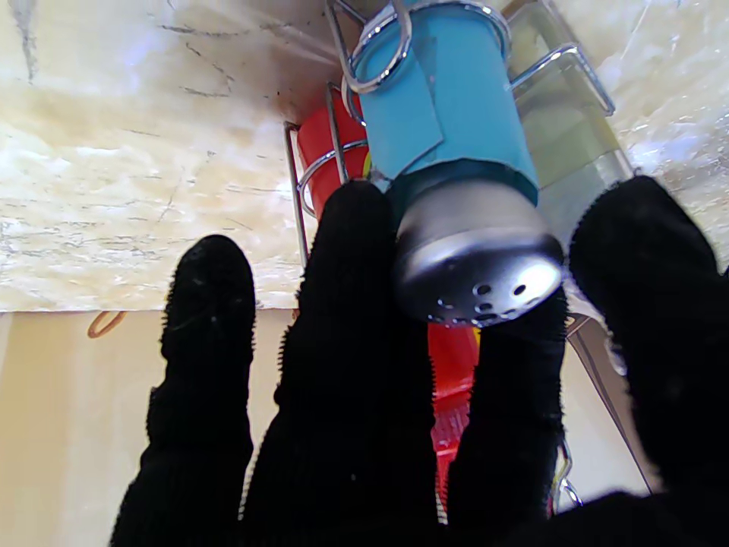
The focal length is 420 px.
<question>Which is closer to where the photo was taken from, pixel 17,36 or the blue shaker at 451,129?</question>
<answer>the blue shaker at 451,129</answer>
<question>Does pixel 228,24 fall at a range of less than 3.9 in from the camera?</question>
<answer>No.</answer>
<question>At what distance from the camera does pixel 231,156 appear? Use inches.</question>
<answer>That's 7.9 in.</answer>
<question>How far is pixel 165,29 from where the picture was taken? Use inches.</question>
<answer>About 5.4 in from the camera.</answer>
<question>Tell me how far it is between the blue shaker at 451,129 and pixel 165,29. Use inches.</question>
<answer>Looks like 4.1 in.</answer>
